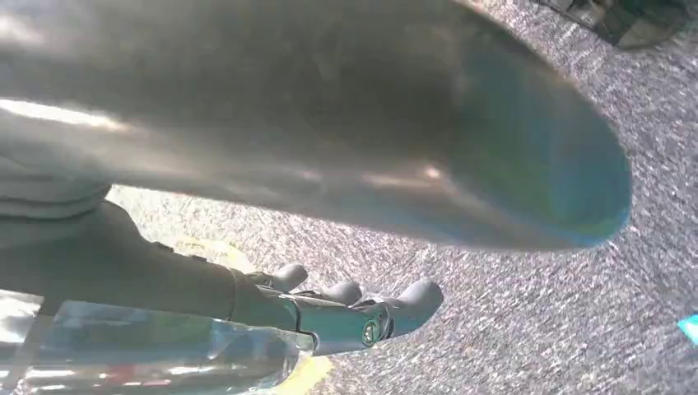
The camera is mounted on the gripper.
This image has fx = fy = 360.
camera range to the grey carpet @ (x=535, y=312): 0.54 m.
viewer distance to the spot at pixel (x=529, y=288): 0.54 m.
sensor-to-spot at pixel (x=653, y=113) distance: 0.46 m.
